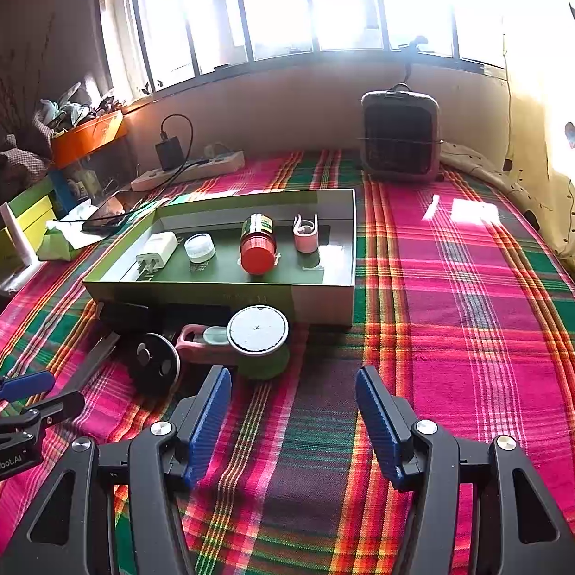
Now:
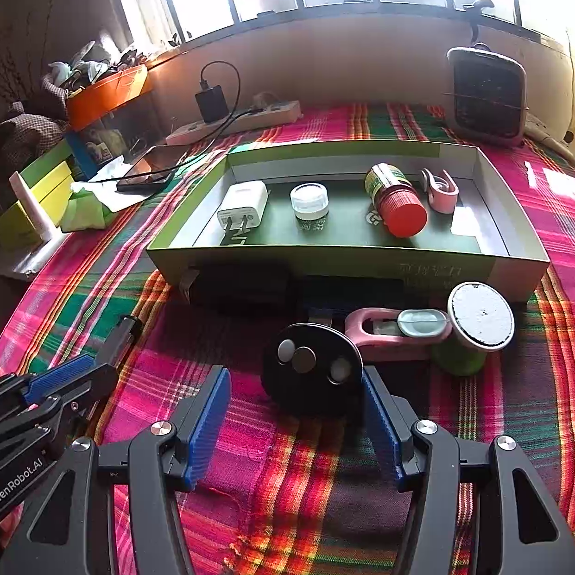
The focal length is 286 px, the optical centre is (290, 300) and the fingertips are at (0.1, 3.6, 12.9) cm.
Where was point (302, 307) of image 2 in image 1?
[173, 325]
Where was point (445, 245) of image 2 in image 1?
[293, 278]
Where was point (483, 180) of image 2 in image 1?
[354, 219]
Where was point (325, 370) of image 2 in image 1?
[159, 366]
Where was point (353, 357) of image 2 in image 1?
[172, 358]
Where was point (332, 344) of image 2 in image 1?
[163, 348]
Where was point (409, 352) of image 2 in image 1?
[220, 358]
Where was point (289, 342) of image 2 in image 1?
[142, 345]
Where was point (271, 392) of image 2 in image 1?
[130, 376]
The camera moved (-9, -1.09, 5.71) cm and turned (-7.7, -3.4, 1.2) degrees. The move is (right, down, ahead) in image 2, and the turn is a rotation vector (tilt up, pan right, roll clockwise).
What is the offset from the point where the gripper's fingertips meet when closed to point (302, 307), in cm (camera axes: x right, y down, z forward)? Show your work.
In image 1: (173, 325)
Lens distortion: too large to triangulate
Depth by eye ≈ 14.4 cm
Right of the camera = (x − centre x) × depth / focal length = (302 − 290) × 14.4 / 286 = 0.6 cm
Down from the camera = (y − centre y) × depth / focal length = (307 − 300) × 14.4 / 286 = 0.4 cm
Offset = (right, down, depth) − fingertips = (0.6, 0.4, 14.4) − (0.1, 3.6, 12.9) = (0.5, -3.2, 1.5) cm
Would closing now pinch that exact spot? no
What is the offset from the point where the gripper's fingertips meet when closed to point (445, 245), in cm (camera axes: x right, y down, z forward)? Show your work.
In image 1: (293, 278)
Lens distortion: too large to triangulate
Depth by eye ≈ 16.8 cm
Right of the camera ≈ 10.4 cm
Down from the camera ≈ -3.7 cm
Offset = (right, down, depth) − fingertips = (10.4, -3.7, 16.8) − (0.1, 3.6, 12.9) = (10.3, -7.3, 3.9) cm
Would closing now pinch that exact spot? no
